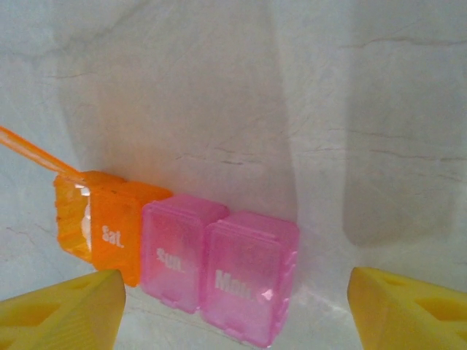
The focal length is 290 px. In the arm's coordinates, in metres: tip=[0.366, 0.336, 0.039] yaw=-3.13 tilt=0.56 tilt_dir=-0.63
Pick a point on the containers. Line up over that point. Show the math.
Containers: at (190, 264)
Spot straight below the gripper: (234, 284)
Gap right in the picture ≈ -0.015 m
Gap up in the picture ≈ 0.005 m
Picture right, in the arm's axes = (cos(yaw), sin(yaw)) = (cos(-3.13), sin(-3.13)) = (-1.000, -0.012)
Picture up, in the arm's axes = (-sin(yaw), cos(yaw)) = (0.012, -1.000)
Move = gap right * picture right + gap up * picture up = -0.015 * (-1.000, -0.012) + 0.005 * (0.012, -1.000) = (0.015, -0.005) m
New position = tip + move = (0.366, 0.336) + (0.015, -0.005) = (0.381, 0.331) m
Length of the move = sqrt(0.015^2 + (-0.005)^2) = 0.016 m
Lined up to begin with (within 0.02 m)? 0.016 < 0.02, so yes
